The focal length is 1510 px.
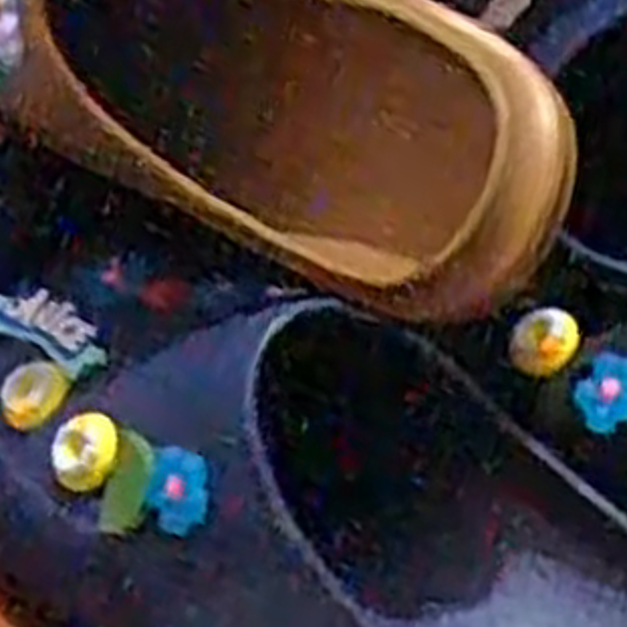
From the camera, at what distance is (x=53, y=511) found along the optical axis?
0.498 metres

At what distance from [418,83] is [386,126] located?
21 millimetres

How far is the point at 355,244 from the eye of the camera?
49.2 centimetres

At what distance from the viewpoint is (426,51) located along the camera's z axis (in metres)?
0.453

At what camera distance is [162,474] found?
0.460 m

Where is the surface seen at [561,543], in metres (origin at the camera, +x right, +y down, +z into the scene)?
(0.076, 0.070, 0.465)

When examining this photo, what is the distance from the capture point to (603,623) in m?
0.457

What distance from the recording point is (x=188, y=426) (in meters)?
0.487

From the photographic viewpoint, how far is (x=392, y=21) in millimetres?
453

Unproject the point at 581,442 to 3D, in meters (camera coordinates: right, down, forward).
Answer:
(0.082, 0.040, 0.463)

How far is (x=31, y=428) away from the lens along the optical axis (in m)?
0.512

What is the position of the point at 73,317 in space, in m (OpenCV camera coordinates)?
(-0.083, 0.001, 0.532)

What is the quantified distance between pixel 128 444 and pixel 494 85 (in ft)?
0.521

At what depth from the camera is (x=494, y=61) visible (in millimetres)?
435
